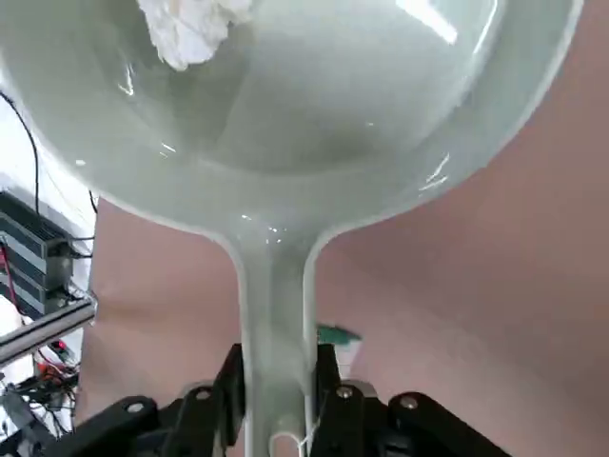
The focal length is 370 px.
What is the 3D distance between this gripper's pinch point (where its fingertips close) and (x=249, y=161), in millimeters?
94

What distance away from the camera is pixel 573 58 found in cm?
31.1

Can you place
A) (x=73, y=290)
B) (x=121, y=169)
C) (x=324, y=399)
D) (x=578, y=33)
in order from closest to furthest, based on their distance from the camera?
(x=324, y=399), (x=121, y=169), (x=578, y=33), (x=73, y=290)

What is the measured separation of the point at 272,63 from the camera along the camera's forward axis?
17.2 centimetres

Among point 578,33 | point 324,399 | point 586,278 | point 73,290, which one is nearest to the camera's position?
point 324,399

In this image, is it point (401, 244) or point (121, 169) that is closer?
point (121, 169)

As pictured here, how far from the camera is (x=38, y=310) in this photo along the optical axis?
80.3cm

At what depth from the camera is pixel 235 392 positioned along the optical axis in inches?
4.80

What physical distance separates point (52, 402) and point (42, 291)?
1.465 ft

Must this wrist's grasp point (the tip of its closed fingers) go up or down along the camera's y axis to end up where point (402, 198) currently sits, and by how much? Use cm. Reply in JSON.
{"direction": "up", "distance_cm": 6.7}

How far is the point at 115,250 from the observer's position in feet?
2.255

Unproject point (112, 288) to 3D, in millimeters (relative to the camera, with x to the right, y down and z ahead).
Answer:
(-383, 117, 728)

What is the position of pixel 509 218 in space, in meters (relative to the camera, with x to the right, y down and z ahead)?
(0.205, -0.012, 0.368)

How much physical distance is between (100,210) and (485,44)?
27.32 inches

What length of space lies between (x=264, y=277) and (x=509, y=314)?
0.354 m

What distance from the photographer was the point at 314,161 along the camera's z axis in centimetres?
17.8

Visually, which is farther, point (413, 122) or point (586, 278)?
point (586, 278)

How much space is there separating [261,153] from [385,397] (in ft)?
1.411

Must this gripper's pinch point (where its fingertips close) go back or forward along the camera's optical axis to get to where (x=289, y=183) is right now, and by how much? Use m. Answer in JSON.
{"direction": "forward", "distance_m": 0.020}

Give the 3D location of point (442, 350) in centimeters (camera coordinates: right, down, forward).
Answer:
(16.4, 14.5, 44.1)

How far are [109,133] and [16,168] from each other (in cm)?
79.8

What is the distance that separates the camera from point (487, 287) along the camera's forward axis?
1.300 ft

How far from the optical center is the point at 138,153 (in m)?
0.168

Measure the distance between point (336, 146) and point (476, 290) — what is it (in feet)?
0.999

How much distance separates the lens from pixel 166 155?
0.578 ft

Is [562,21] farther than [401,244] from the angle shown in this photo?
No

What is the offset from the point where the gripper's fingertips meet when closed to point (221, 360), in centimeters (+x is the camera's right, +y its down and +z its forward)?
(-13.8, 17.0, 47.9)
